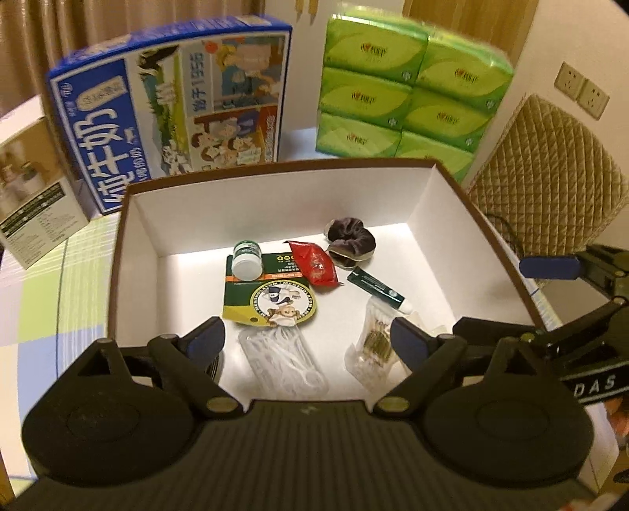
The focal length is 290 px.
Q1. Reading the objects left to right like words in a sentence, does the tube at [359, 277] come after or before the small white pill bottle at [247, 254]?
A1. after

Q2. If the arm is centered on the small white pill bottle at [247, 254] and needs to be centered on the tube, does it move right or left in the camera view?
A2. right

